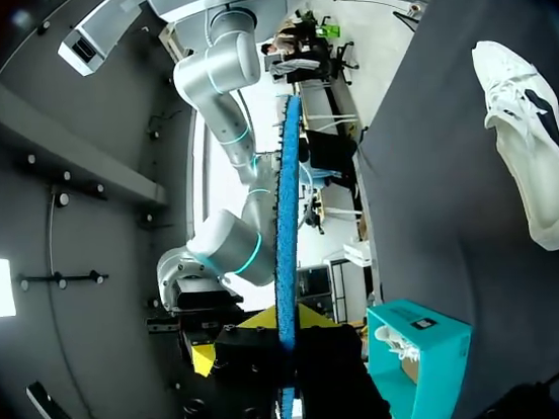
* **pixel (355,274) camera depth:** 9.8 feet.
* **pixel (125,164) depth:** 8.0 feet.
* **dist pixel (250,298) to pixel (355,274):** 5.4 feet.
